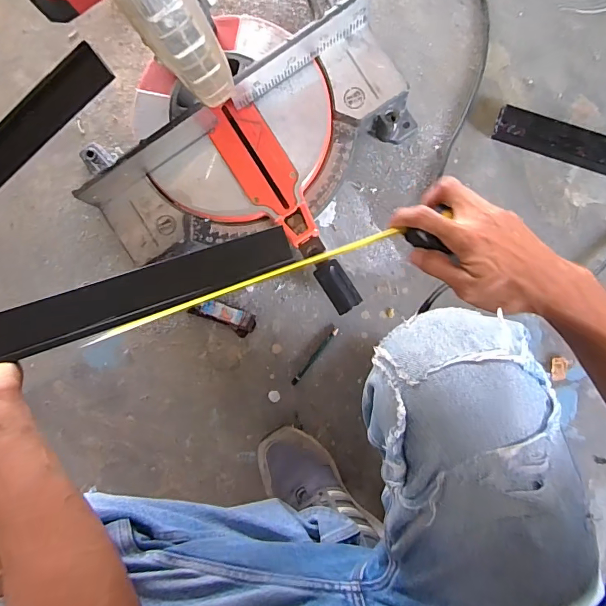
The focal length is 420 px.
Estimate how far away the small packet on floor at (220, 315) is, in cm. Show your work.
Edges: (197, 305), (253, 331)
Actual size parallel to the image plane ≈ 9.5 cm
Size in pixels = √((253 - 197)² + (331 - 305)²) = 62 px
Distance from the camera = focal length × actual size / size in pixels = 420 × 9.5 / 62 = 64.4 cm
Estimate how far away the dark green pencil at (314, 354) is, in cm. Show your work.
Edges: (337, 328), (291, 384)
Actual size parallel to the image plane ≈ 11.2 cm
Size in pixels = √((337 - 291)² + (384 - 328)²) = 72 px
Distance from the camera = focal length × actual size / size in pixels = 420 × 11.2 / 72 = 65.3 cm
